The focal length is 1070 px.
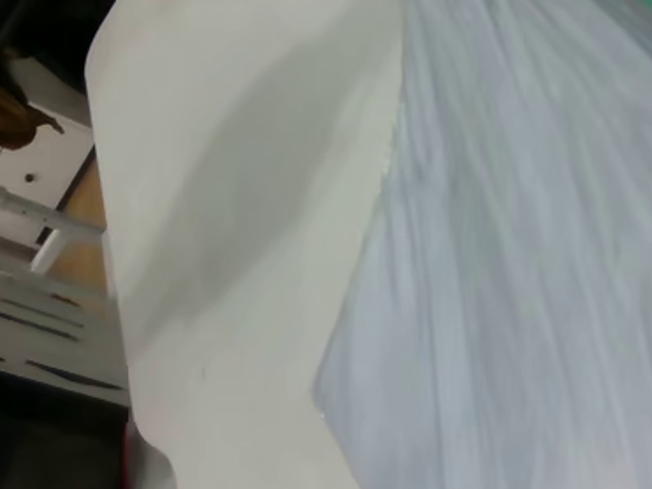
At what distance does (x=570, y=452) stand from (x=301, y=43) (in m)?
0.330

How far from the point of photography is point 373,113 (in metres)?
0.447

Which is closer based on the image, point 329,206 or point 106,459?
point 329,206

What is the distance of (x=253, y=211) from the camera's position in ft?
1.681

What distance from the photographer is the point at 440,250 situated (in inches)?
11.78

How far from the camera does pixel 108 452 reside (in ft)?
3.755

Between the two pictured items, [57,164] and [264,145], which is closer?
[264,145]

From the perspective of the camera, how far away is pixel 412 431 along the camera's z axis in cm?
29.4

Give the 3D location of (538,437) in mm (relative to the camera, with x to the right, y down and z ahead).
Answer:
(49, 45, 245)

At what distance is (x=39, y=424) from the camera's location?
1.109 metres

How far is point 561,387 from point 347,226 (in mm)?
204

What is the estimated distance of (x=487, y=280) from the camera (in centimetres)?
27.5

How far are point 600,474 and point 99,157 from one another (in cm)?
54.9

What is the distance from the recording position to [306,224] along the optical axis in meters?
0.466

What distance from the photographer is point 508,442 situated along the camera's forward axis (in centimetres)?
25.4

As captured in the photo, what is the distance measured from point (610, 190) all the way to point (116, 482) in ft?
3.235

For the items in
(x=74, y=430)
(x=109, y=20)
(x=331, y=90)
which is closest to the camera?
(x=331, y=90)

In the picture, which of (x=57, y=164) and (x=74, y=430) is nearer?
(x=74, y=430)

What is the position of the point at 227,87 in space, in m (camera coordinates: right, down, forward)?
(-0.053, -0.085, 0.584)

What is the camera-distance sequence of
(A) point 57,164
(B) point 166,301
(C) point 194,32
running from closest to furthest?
1. (B) point 166,301
2. (C) point 194,32
3. (A) point 57,164

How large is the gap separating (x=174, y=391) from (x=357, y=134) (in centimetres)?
16.1

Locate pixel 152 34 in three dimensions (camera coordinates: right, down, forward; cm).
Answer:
(-11.4, -13.8, 71.2)

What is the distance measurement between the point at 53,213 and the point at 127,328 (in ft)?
3.216
